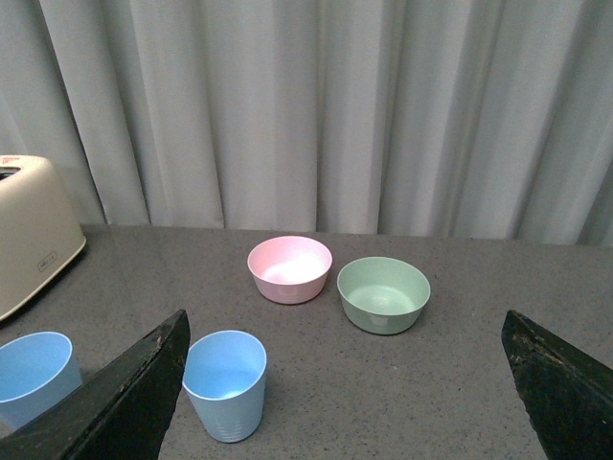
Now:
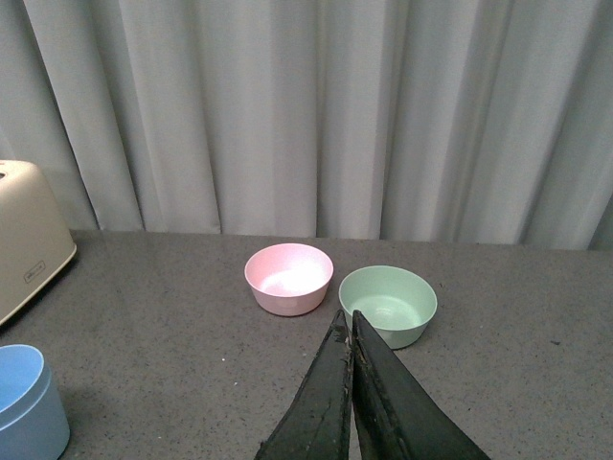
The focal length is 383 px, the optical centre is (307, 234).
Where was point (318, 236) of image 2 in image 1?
[318, 230]
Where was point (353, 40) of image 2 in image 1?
[352, 42]
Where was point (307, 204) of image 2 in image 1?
[308, 200]
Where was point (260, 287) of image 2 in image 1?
[262, 276]
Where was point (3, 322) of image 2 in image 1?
[18, 307]
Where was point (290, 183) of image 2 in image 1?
[291, 179]
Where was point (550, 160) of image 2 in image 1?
[541, 158]
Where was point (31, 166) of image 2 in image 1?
[44, 161]
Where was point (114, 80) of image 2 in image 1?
[124, 80]
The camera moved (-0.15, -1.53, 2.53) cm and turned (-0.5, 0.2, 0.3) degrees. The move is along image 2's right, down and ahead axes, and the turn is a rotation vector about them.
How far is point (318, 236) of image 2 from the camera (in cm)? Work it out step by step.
In image 1: (318, 230)
Lens distortion: small
Corrected for the turn = (318, 230) rotated by (0.5, -0.2, -0.3) degrees = (317, 227)
Disparity in y = 227 - 236 = -9 px, too small to triangulate
Depth by eye ≈ 70.2 cm
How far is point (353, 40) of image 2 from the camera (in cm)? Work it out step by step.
In image 1: (352, 42)
Lens distortion: small
Corrected for the turn = (352, 42) rotated by (0.5, -0.2, -0.3) degrees = (350, 38)
Disparity in x = 350 - 353 = -3 px, too small to triangulate
Depth by eye ≈ 51.9 cm
